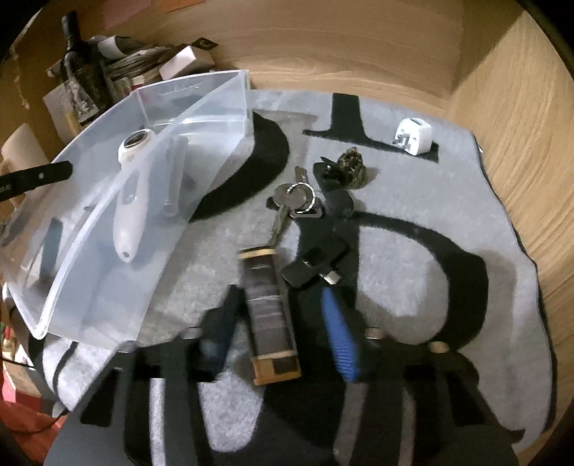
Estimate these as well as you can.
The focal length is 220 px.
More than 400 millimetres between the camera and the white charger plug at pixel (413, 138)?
No
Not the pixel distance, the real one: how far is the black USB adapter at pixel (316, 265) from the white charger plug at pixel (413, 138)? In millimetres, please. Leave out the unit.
187
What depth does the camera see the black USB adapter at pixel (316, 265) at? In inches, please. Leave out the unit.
5.3
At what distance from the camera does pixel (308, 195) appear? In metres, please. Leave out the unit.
0.165
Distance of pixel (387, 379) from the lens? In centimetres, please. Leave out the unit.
5.0
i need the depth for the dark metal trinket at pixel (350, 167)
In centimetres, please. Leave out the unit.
16.6
